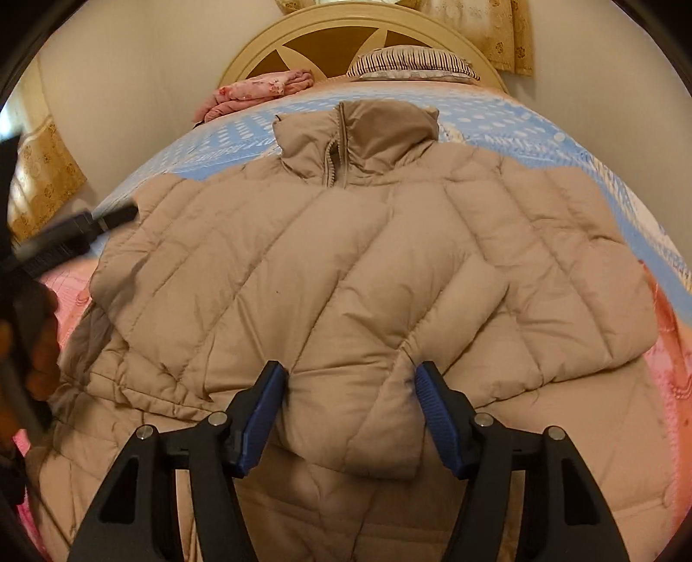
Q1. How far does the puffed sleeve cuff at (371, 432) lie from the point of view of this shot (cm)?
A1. It's about 9.1 cm away.

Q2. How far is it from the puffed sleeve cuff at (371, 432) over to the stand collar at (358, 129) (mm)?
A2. Straight line: 261 mm.

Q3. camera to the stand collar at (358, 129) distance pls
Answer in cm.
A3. About 23.0 cm from the camera.

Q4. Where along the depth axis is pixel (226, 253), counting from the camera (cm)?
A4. Its depth is about 15.2 cm.

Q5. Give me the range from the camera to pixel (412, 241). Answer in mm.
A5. 134 mm or so.

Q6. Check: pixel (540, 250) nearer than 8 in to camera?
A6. Yes.

